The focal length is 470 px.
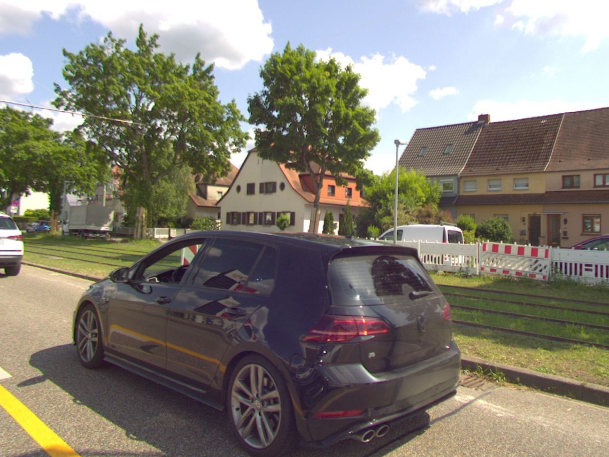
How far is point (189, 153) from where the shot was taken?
32.3 meters

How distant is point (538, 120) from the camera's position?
114ft

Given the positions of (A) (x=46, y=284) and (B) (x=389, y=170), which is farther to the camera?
(B) (x=389, y=170)

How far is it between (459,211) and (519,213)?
443 centimetres

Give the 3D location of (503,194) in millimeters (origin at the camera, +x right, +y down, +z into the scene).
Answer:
(14190, -2325, 32344)

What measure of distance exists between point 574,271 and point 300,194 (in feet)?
98.3

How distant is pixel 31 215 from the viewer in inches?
3186

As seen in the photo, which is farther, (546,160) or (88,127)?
(88,127)

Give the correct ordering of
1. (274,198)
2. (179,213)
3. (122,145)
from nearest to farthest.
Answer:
(122,145)
(274,198)
(179,213)

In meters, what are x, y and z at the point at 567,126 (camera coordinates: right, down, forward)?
(19.17, -7.22, 32.41)

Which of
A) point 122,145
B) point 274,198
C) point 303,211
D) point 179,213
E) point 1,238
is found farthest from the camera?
point 179,213

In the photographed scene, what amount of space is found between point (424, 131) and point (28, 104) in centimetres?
3042

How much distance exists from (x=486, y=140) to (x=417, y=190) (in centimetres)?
848

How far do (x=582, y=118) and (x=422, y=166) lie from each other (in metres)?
12.3

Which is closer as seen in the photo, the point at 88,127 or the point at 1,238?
the point at 1,238

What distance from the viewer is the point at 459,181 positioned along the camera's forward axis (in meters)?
34.7

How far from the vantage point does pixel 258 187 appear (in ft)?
149

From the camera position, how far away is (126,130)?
122 ft

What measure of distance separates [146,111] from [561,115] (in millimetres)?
32489

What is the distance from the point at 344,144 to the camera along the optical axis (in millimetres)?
19369

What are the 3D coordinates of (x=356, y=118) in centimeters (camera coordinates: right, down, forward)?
(213, -438, 1892)

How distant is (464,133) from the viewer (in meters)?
38.5

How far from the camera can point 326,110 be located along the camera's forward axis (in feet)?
66.4
